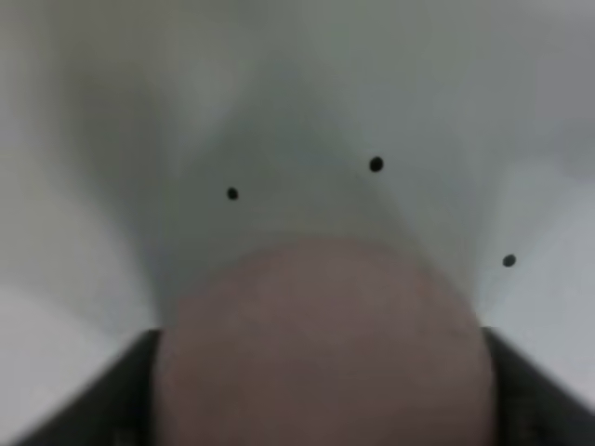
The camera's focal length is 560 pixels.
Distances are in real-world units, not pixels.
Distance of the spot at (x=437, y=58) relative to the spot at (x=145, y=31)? 54 mm
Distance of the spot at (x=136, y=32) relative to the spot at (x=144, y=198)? 32 mm
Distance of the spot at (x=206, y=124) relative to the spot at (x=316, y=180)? 24 mm
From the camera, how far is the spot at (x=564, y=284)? 122 mm
